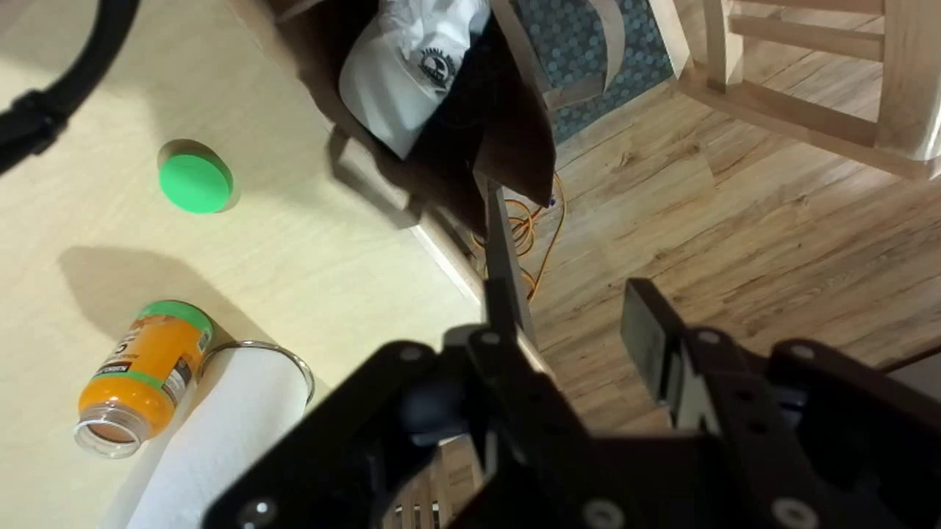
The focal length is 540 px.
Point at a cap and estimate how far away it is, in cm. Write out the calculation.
Location: (194, 175)
Opposite edges: (160, 183), (231, 183)
Size in the image = 231 - 160 = 71 px
Physical size ~ 7.4 cm
Depth = focal length * physical size / size in the image = 540 * 7.4 / 71 = 56.3 cm
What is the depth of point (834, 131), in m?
0.605
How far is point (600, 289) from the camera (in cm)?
169.6
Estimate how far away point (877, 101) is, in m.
1.395
